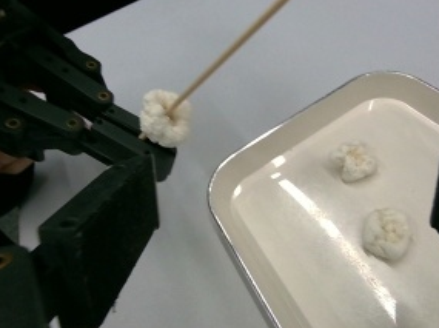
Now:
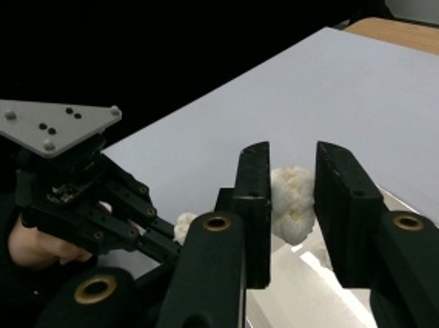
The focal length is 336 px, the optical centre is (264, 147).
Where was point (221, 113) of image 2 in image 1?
[203, 0]
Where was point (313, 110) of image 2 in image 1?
out of view
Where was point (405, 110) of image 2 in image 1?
out of view
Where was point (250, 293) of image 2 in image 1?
[237, 212]
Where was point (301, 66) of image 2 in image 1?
out of view
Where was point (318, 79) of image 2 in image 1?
out of view
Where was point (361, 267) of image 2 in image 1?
on the gripper
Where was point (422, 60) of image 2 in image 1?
out of view
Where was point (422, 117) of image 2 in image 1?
out of view
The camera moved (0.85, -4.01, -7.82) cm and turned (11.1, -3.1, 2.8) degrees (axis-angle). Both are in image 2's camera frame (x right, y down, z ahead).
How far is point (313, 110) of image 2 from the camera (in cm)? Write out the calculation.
Match in image 1: out of view, so can't triangulate
Depth by eye ≈ 43.2 cm
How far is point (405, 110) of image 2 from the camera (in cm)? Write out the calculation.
Match in image 1: out of view, so can't triangulate
Depth by eye ≈ 37.6 cm
